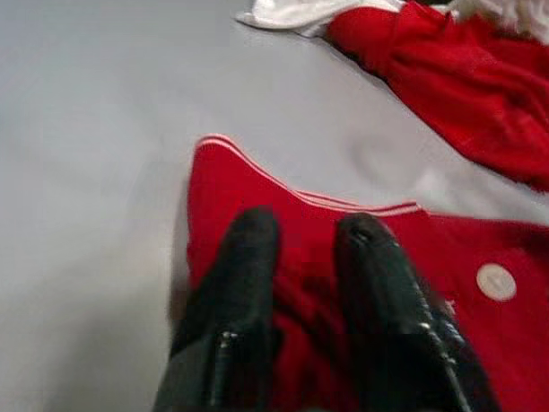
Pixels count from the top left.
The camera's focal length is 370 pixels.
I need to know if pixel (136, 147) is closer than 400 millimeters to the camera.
yes
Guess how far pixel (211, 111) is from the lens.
~227 millimeters
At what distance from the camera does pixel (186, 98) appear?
~230 millimeters
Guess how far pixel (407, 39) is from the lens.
~365 millimeters
